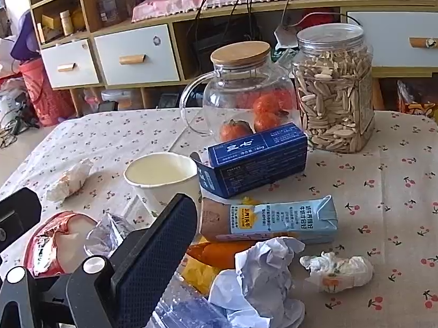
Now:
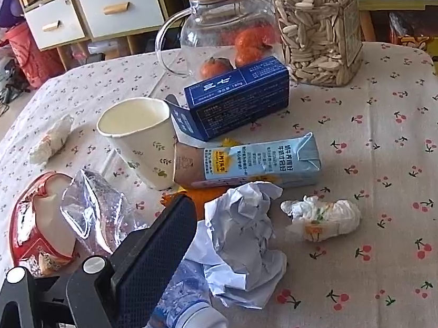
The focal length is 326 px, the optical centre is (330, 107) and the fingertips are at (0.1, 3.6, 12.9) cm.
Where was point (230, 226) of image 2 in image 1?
[258, 274]
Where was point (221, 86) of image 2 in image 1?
[244, 148]
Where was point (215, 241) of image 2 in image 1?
[244, 287]
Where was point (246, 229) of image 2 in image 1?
[272, 278]
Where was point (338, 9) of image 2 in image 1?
[354, 81]
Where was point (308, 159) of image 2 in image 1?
[327, 219]
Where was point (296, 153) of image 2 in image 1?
[316, 213]
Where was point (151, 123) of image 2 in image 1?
[179, 178]
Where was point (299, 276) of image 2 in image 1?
[316, 324]
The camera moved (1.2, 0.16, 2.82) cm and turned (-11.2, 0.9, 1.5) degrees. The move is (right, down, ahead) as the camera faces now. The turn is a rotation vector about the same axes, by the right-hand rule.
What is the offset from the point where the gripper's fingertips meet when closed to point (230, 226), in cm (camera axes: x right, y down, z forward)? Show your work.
In image 1: (258, 274)
Lens distortion: noticeable, but triangulation still works here
With the camera's turn undone = (258, 274) rotated by (11.2, -0.9, -1.5) degrees = (262, 202)
Parallax in x = 262 − 230 = 32 px
Pixels from centre = 262 − 330 = -68 px
Depth = (focal length × move right − pixels from centre × move ahead) / parallax = (326 × 1.2 − (-68) × 2.82) / 32 = (391.2 − (-191.76)) / 32 = 582.96 / 32 = 18.2 cm
Right of the camera ≈ -6.1 cm
Down from the camera ≈ 7.2 cm
From the fingertips = (right, down, depth) − fingertips = (-6.1, 7.2, 18.2) − (0.1, 3.6, 12.9) = (-6.2, 3.6, 5.3) cm
Between the fingers? no
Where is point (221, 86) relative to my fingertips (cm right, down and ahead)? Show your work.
In image 1: (244, 148)
Lens distortion: too large to triangulate
Depth by eye ≈ 32.1 cm
Right of the camera ≈ -11.1 cm
Down from the camera ≈ -2.2 cm
From the fingertips = (right, down, depth) − fingertips = (-11.1, -2.2, 32.1) − (0.1, 3.6, 12.9) = (-11.2, -5.8, 19.2) cm
Between the fingers? no
